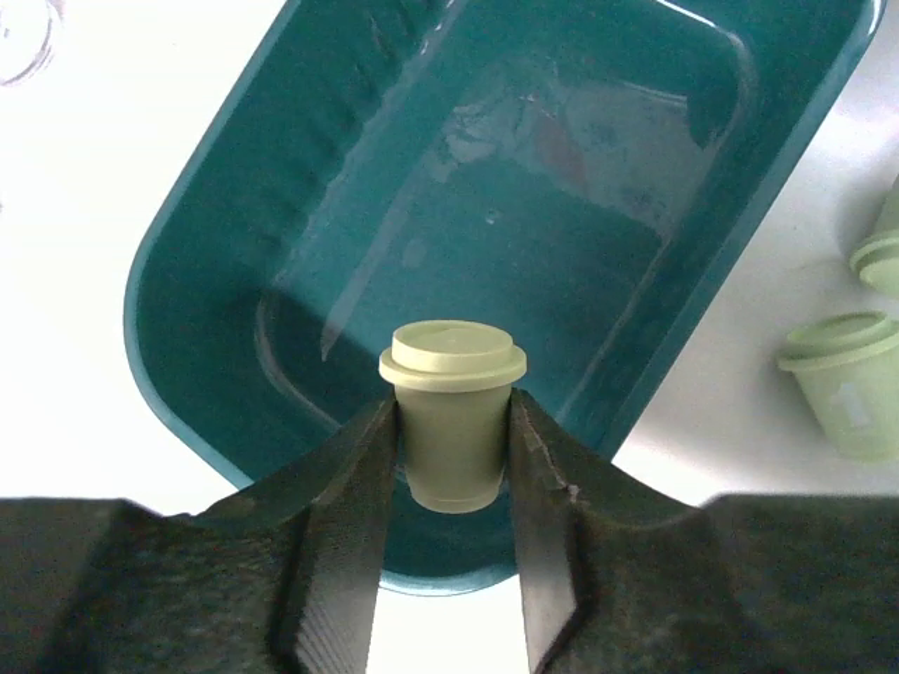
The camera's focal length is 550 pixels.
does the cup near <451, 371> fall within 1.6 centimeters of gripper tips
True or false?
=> False.
